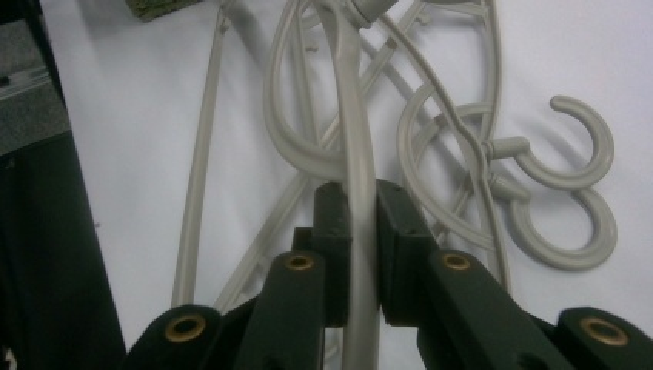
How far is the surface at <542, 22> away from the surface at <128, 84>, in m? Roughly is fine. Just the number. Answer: 0.36
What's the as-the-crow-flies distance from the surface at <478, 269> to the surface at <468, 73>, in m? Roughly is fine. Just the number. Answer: 0.24
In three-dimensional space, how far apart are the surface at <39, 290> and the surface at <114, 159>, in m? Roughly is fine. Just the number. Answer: 0.12
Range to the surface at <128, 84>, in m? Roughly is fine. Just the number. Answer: 0.27
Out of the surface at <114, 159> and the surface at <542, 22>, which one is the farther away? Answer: surface at <542, 22>
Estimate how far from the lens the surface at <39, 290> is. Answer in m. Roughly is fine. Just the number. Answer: 0.25
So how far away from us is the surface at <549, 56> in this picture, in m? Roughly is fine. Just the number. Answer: 0.27
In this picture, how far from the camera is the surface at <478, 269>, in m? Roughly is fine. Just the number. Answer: 0.07
